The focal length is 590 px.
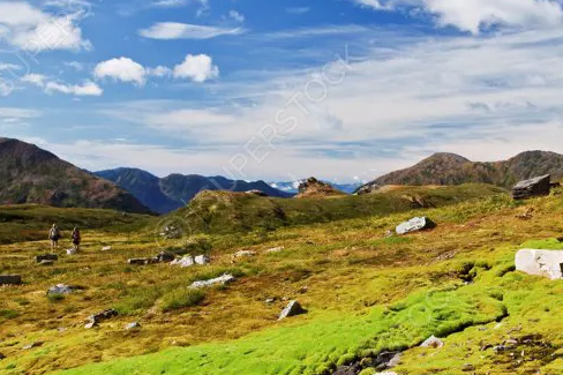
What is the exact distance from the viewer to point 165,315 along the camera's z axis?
129ft

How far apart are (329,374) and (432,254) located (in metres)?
26.0

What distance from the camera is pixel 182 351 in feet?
96.1

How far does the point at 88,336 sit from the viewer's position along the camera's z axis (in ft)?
119

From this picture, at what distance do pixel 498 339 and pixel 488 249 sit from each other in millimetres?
19062

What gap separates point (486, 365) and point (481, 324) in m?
5.98

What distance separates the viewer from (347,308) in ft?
111

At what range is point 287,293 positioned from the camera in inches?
1620

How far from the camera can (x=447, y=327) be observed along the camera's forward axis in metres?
26.9

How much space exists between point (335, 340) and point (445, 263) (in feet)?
47.0

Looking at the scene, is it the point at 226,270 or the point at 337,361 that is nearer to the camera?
the point at 337,361

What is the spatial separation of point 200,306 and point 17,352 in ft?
36.3

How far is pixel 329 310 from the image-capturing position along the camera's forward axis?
3409 centimetres

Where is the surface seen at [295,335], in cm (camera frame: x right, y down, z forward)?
(83, 720, 2894)

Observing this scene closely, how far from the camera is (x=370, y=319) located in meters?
29.6

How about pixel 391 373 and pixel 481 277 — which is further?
pixel 481 277

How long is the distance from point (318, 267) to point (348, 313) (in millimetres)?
17433

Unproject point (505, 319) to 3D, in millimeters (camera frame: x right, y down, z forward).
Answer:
(10485, 6161, 26341)

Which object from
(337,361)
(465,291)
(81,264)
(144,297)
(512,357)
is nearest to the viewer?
(512,357)

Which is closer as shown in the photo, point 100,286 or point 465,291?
point 465,291

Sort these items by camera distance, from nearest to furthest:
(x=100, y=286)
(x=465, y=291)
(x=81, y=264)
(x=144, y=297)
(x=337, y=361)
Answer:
(x=337, y=361) → (x=465, y=291) → (x=144, y=297) → (x=100, y=286) → (x=81, y=264)

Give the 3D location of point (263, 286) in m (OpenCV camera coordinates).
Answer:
(-1.12, 7.43, 44.67)

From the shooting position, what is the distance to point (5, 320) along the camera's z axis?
4577 cm
